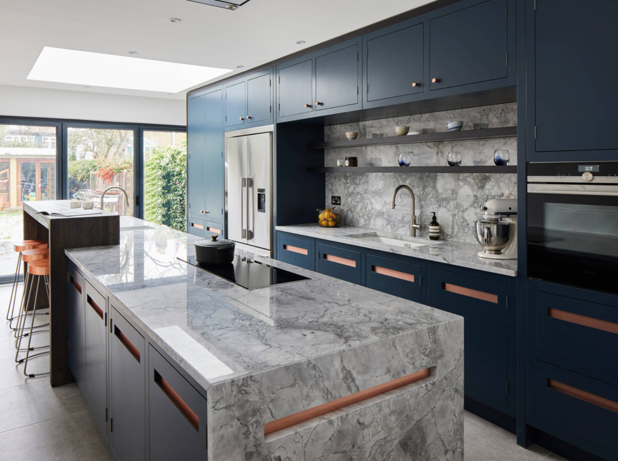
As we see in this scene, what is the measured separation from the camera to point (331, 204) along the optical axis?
16.2 feet

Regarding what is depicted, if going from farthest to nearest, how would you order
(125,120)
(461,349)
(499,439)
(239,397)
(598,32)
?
(125,120)
(499,439)
(598,32)
(461,349)
(239,397)

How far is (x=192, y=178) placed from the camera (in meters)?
6.40

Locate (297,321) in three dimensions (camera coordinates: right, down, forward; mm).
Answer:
(-38, 312, 1592)

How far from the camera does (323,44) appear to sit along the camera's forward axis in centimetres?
401

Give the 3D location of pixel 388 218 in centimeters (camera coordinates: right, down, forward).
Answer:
(73, -11, 424)

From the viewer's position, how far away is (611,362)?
2.13 m

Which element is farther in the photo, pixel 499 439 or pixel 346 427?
pixel 499 439

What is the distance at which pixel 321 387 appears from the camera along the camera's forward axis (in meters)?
1.30

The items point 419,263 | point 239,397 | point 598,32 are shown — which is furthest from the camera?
point 419,263

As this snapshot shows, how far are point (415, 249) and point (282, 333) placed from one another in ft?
6.28

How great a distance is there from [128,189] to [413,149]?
481cm

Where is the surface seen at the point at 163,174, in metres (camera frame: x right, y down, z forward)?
(-2.31, -0.89, 7.34)

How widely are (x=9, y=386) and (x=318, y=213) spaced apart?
3040 mm

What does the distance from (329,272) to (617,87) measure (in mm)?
2462

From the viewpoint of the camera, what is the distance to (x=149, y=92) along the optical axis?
250 inches

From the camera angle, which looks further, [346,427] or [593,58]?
[593,58]

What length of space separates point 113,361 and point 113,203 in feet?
17.9

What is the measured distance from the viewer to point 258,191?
16.2 feet

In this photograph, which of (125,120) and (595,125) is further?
(125,120)

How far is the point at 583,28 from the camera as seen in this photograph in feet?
7.08

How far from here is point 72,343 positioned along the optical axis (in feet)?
9.96

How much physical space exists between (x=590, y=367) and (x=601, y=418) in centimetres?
24
